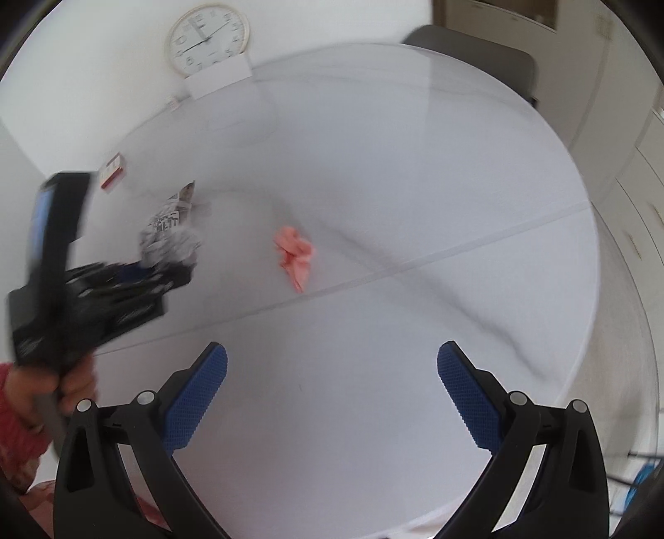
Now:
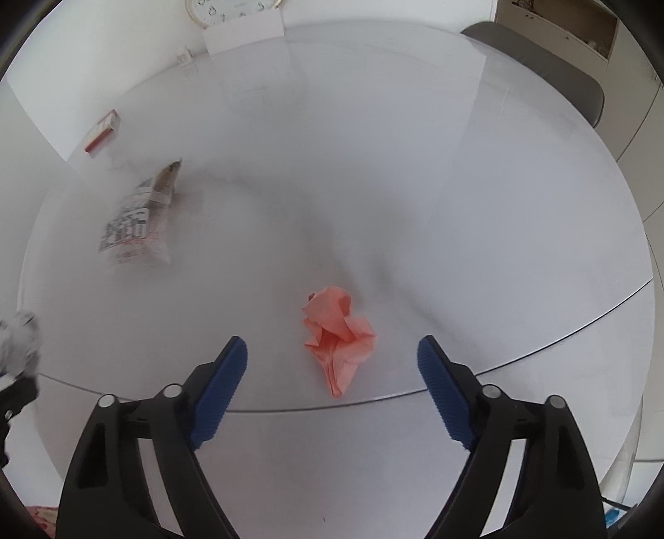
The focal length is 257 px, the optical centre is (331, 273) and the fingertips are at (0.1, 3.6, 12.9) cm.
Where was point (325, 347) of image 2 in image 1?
[289, 263]
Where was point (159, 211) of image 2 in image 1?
[184, 213]
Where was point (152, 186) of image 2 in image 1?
[178, 198]
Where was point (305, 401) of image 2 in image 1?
[280, 298]
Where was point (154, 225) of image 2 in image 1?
[182, 221]
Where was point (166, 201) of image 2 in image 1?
[189, 207]
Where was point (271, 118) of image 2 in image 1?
[250, 145]
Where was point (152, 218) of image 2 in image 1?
[181, 217]
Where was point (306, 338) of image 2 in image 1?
[279, 260]
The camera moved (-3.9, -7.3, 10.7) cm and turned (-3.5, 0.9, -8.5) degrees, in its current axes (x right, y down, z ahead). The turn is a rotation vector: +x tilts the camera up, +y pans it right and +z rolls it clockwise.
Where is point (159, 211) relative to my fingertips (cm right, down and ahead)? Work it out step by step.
In image 1: (184, 213)
Lens distortion: too large to triangulate
Estimated depth ~ 17.0 cm
Right of the camera ~ -14.0 cm
Down from the camera ~ -5.0 cm
Offset = (right, down, depth) - fingertips = (-14.0, -5.0, 17.0) - (0.1, 3.6, 12.9) = (-14.1, -8.6, 4.1) cm
Would closing now pinch that exact spot? no
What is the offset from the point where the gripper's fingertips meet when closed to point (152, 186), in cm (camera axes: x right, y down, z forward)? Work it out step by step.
In image 1: (178, 198)
Lens distortion: too large to triangulate
Estimated depth ~ 17.0 cm
Right of the camera ~ -15.3 cm
Down from the camera ~ -7.4 cm
Offset = (right, down, depth) - fingertips = (-15.3, -7.4, 17.0) - (0.1, 3.6, 12.9) = (-15.4, -11.0, 4.1) cm
Would closing now pinch that exact spot? no
